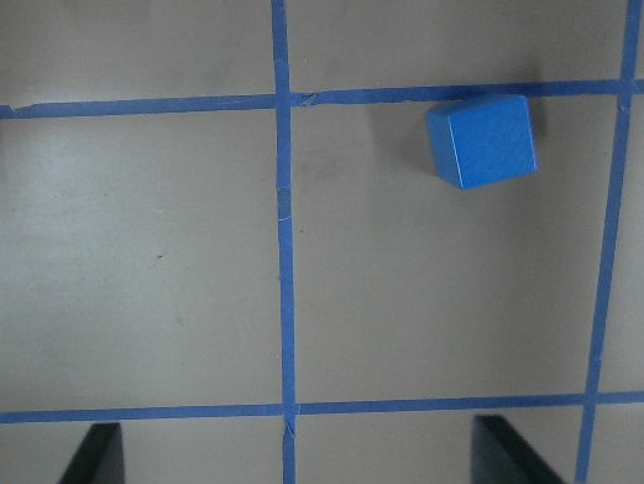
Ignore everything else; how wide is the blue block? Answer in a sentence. I'd say 6.1 cm.
